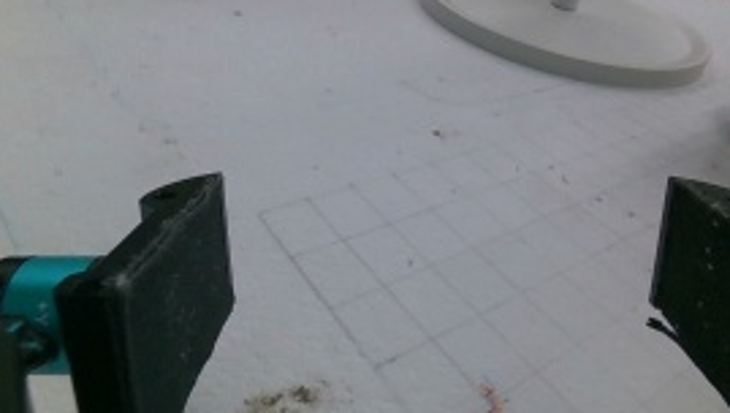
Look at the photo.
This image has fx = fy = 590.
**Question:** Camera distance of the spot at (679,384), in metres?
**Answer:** The spot at (679,384) sits about 0.172 m away.

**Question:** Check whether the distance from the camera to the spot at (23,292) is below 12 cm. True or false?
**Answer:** true

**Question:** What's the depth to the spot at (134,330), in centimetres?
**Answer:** Estimated at 6.9 cm.

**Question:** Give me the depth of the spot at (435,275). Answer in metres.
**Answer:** The spot at (435,275) sits about 0.193 m away.

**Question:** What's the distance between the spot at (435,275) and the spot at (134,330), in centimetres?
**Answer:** It's about 13.4 cm.

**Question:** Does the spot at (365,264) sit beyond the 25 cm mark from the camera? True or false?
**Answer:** false

